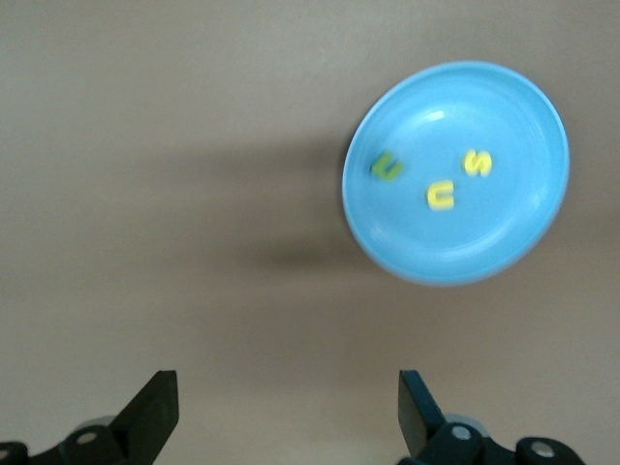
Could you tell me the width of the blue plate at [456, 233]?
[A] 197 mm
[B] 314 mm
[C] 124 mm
[A] 197 mm
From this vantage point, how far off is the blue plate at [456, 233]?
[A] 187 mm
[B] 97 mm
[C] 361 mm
[C] 361 mm
